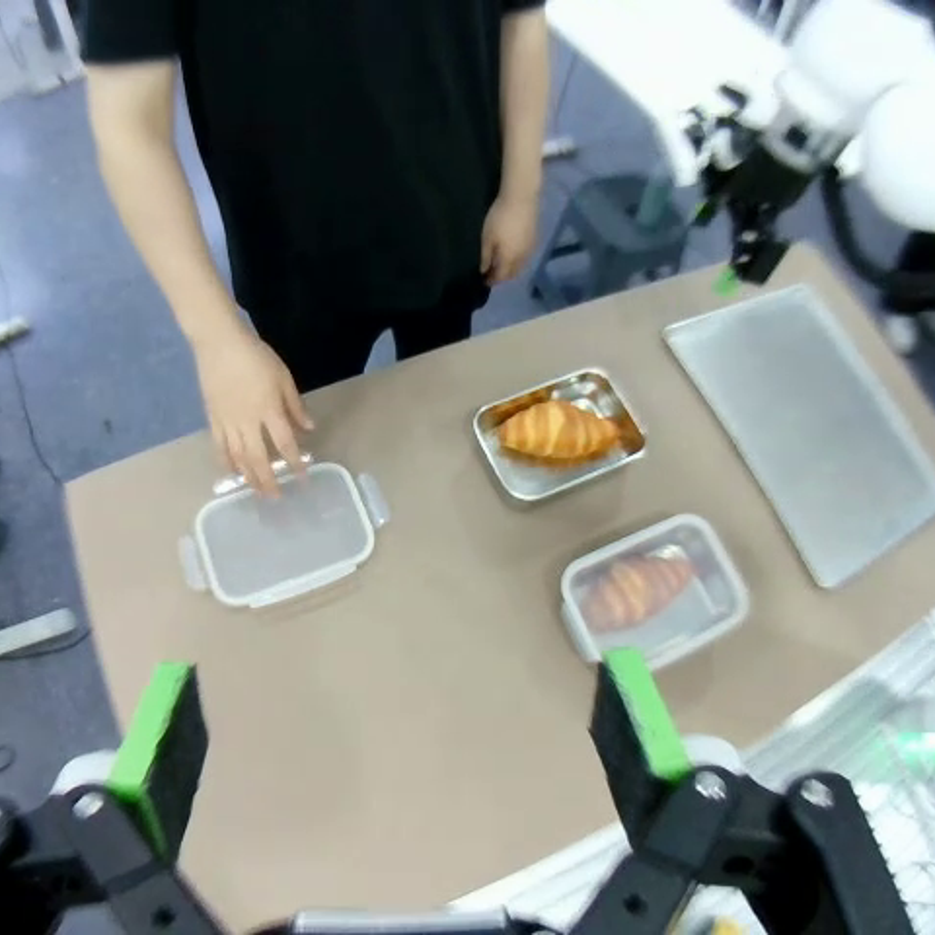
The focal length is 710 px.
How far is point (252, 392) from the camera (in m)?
0.672
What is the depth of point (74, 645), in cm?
160.1
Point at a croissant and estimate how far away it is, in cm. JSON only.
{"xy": [552, 429], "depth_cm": 79.0}
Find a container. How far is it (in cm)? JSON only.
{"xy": [678, 624], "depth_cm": 73.7}
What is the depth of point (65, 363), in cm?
194.2
